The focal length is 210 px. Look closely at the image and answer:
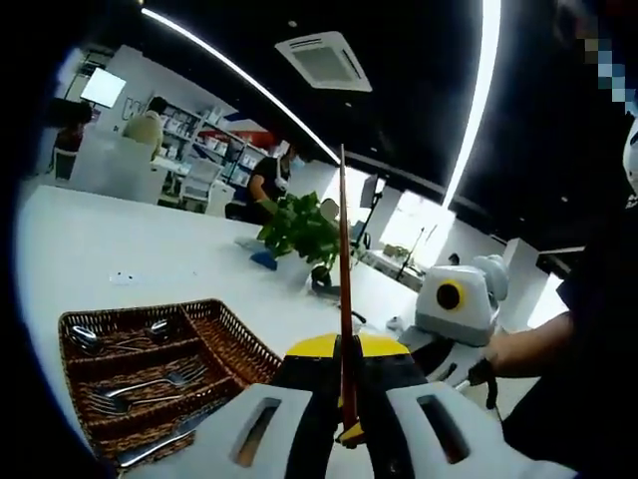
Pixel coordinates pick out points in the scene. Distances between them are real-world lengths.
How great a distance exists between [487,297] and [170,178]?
3.086 metres

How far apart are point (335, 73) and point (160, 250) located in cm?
236.2

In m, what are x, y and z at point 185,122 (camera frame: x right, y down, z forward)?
(-3.200, -2.572, 2.930)

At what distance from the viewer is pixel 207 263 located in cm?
56.8

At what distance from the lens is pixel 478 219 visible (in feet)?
13.861

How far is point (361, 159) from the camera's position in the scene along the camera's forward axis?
5.218 meters

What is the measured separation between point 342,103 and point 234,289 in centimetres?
344.4

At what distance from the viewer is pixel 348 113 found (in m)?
3.179

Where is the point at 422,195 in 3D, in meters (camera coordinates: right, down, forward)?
(2.196, -1.331, 5.145)

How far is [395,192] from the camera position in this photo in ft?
18.099

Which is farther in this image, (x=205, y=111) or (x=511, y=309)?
(x=205, y=111)

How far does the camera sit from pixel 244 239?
3.142 ft

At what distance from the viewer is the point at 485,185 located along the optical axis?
3.049 m

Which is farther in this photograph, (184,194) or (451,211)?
(451,211)

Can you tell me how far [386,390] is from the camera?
61mm

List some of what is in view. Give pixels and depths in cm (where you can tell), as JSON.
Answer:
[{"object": "knife", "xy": [159, 444]}, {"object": "brown wicker tray", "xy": [235, 344], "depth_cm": 33.7}, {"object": "long thin reddish-brown stick", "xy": [346, 289]}, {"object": "potted plant", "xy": [299, 230], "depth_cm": 70.1}]

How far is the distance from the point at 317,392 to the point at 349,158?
5931 millimetres

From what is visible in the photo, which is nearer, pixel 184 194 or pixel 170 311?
pixel 170 311
